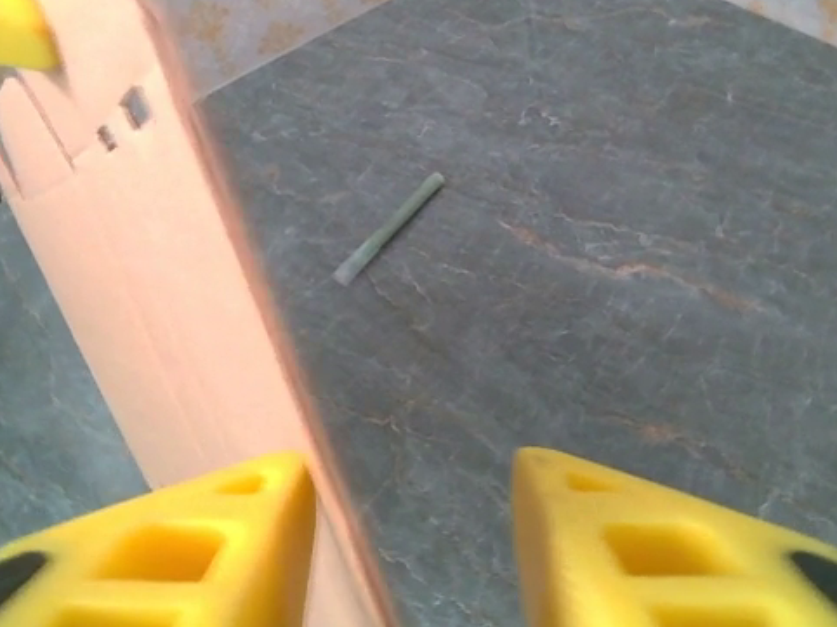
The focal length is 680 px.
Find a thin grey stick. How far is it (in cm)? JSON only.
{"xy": [388, 228], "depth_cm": 51.7}
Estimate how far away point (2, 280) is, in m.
0.583
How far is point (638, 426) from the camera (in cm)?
37.5
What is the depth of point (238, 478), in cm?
8.1
